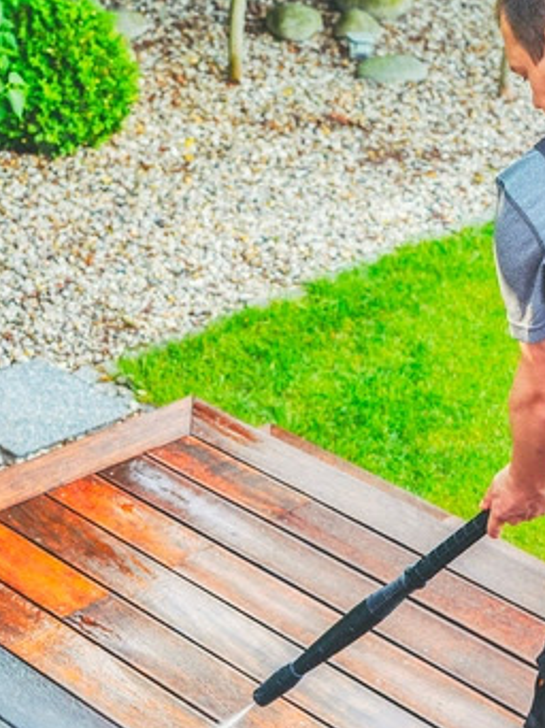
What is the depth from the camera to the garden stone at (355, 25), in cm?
704.7
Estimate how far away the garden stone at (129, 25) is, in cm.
669.9
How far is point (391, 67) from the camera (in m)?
6.78
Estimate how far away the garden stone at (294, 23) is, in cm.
697.3
